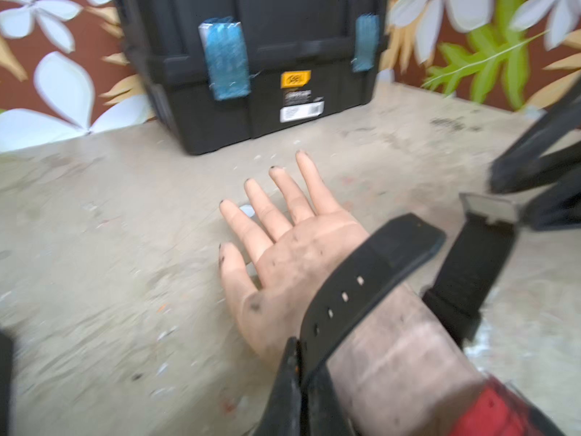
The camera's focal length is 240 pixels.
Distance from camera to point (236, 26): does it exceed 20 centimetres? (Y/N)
Y

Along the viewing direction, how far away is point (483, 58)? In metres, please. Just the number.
0.51

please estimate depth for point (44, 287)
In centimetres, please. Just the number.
21

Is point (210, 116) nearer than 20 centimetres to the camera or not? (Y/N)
N

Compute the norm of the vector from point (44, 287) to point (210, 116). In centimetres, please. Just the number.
23

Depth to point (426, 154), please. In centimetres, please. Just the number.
35

